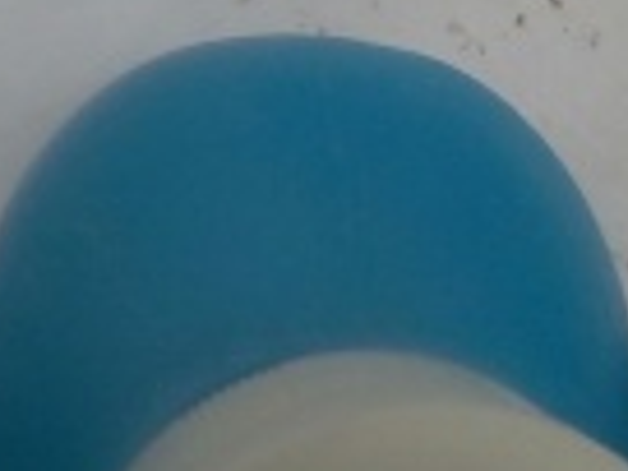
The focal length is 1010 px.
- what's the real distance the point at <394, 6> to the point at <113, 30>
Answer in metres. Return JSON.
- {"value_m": 0.063}
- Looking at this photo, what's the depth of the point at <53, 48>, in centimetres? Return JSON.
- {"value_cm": 21.8}
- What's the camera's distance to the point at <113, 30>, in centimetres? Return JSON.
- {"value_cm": 22.0}
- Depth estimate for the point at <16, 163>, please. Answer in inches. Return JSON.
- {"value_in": 8.6}
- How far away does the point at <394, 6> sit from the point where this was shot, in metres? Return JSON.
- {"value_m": 0.232}
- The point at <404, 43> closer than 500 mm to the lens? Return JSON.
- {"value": true}
